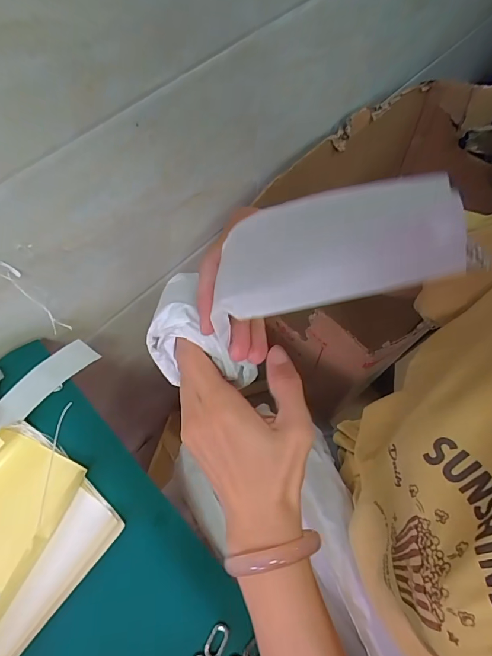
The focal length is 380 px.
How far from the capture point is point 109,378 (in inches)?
31.08

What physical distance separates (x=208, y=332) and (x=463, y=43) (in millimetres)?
1293

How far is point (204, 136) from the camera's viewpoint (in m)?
0.520

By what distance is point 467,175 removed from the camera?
36.57 inches

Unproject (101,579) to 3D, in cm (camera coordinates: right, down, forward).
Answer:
(-14.5, 25.3, 39.2)

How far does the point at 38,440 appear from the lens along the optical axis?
458 mm

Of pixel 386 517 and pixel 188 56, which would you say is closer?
pixel 386 517

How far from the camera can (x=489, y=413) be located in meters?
0.237

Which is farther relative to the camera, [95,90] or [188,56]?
[188,56]

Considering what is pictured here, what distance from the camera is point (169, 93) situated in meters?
0.436

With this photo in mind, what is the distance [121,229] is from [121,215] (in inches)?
0.93

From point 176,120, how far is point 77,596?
1.737ft

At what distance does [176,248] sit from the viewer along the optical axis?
66.1 centimetres

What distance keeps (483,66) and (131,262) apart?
4.314 feet

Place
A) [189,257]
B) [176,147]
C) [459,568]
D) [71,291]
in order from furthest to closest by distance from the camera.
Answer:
1. [189,257]
2. [71,291]
3. [176,147]
4. [459,568]

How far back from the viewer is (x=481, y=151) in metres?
0.814

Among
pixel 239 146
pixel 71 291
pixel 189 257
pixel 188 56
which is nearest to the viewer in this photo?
pixel 188 56

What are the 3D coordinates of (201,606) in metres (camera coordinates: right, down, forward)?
(-0.044, 0.279, 0.389)

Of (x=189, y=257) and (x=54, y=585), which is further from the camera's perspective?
(x=189, y=257)

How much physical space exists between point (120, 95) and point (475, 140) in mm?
766

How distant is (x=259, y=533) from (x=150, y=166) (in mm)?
439

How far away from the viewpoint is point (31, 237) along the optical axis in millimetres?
439

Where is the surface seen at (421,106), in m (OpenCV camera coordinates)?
(0.387, -0.491, 0.835)
